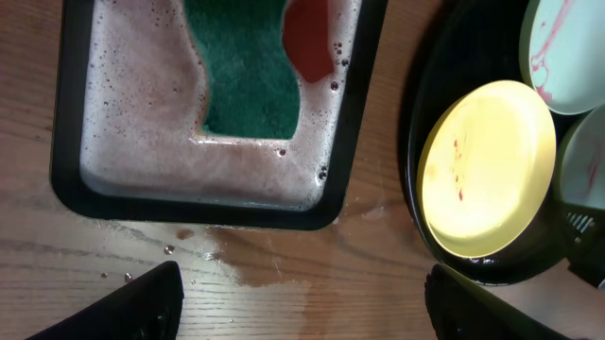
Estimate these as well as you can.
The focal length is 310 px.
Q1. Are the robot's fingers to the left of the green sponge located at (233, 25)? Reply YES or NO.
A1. NO

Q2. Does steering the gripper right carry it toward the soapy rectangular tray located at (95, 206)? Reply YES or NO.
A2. NO

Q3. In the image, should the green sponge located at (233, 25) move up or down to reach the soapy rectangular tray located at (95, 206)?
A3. down

